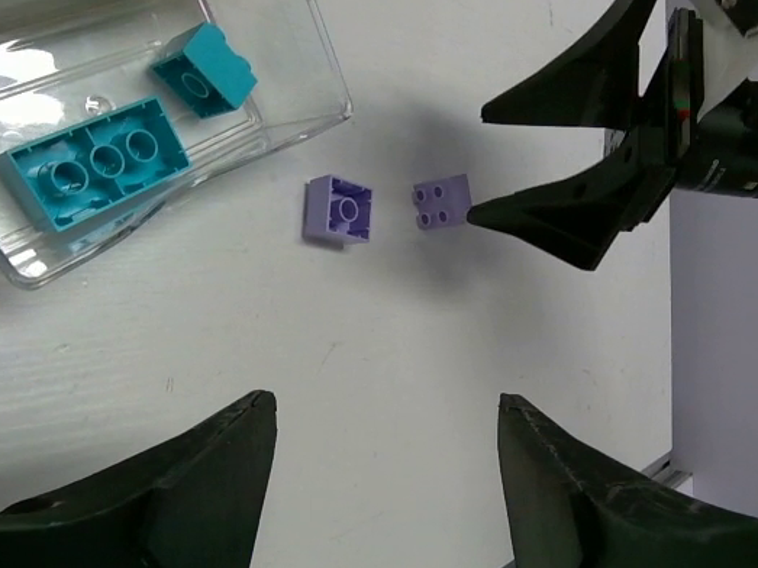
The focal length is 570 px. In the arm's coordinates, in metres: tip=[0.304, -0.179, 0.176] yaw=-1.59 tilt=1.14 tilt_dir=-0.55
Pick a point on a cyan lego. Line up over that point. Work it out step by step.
Cyan lego: pixel (202, 68)
Going straight down, the gripper lands at: (135, 382)
Gap right in the image ≈ 0.008 m
Gap up in the image ≈ 0.134 m
Image right, in the arm's axes = (cos(yaw), sin(yaw)) = (cos(-1.59), sin(-1.59)) = (-0.019, -1.000)
Image up, in the arm's axes = (-sin(yaw), cos(yaw)) = (1.000, -0.019)
Move = gap right × image right + gap up × image up = 0.008 × (-0.019, -1.000) + 0.134 × (1.000, -0.019) = (0.134, -0.011) m
New position = tip + move = (0.304, -0.179) + (0.134, -0.011) = (0.438, -0.190) m
Distance to move = √(0.134² + (-0.011)²) = 0.134 m
Already lined up (within 0.02 m)? 0.134 ≥ 0.02, so no
